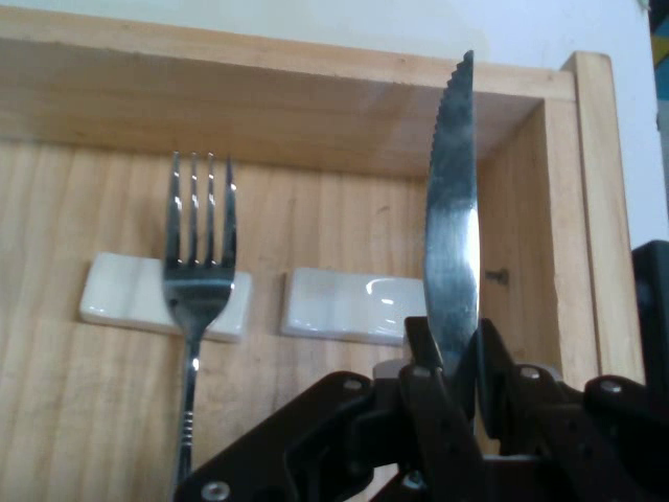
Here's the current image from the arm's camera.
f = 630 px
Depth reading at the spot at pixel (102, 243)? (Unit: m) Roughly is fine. ~0.31 metres
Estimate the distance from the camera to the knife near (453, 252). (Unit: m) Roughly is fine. ~0.17 metres
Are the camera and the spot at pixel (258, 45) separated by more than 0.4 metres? No
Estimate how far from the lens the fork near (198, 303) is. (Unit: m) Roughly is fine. ~0.29 metres
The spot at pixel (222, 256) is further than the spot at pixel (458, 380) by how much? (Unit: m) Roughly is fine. ~0.13 metres
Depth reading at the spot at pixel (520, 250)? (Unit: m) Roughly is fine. ~0.28 metres
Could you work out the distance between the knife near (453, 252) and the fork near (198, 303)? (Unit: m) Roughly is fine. ~0.15 metres
